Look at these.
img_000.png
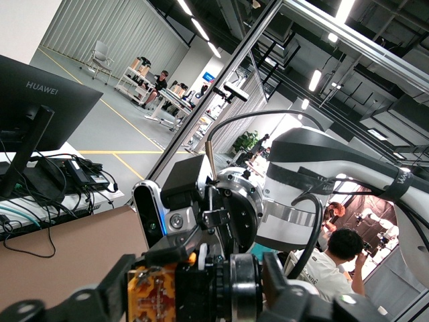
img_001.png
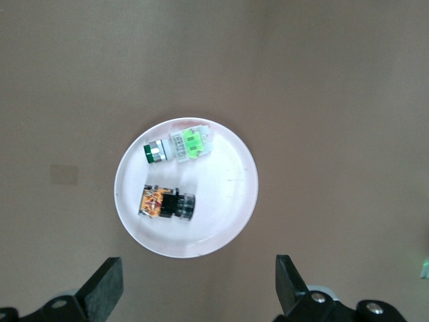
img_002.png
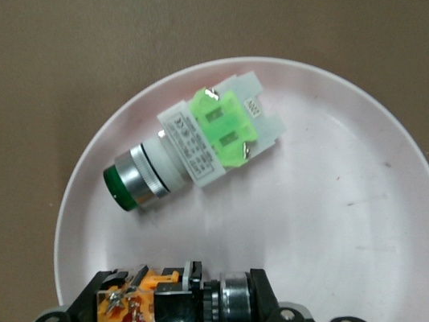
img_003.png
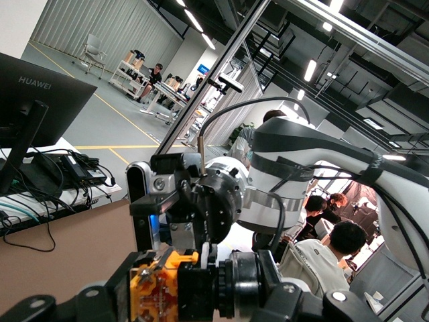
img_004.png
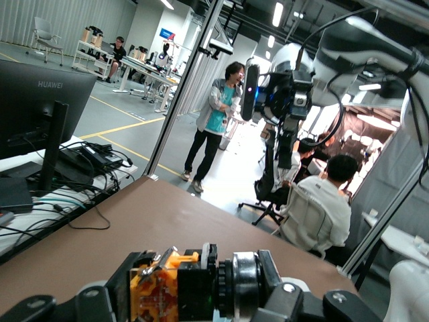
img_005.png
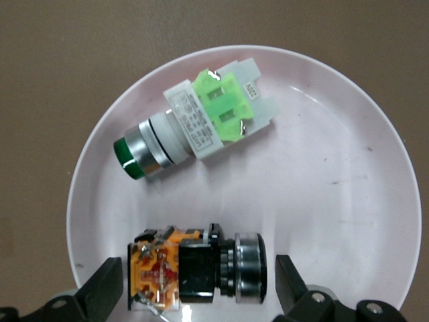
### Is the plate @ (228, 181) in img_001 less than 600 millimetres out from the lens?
Yes

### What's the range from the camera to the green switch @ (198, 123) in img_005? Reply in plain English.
The photo places the green switch @ (198, 123) in img_005 at a depth of 123 millimetres.

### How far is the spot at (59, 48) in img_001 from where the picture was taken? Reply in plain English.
Judging by eye, the spot at (59, 48) in img_001 is 286 millimetres from the camera.

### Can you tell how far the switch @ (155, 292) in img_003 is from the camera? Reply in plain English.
The camera is separated from the switch @ (155, 292) in img_003 by 126 millimetres.

